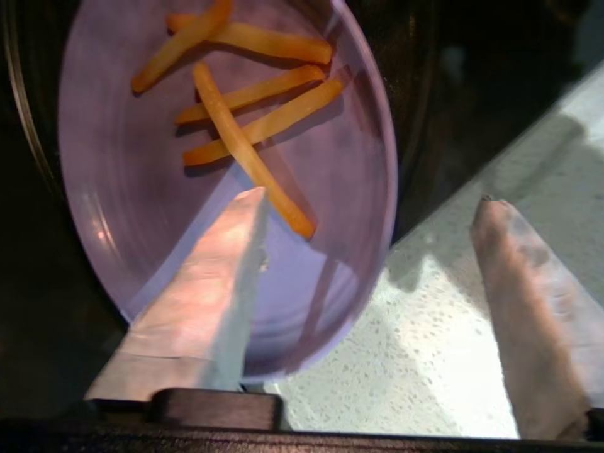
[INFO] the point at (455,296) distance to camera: 8.1in
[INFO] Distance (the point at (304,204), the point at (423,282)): 3.5in
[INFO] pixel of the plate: (115,176)
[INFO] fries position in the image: (242,138)
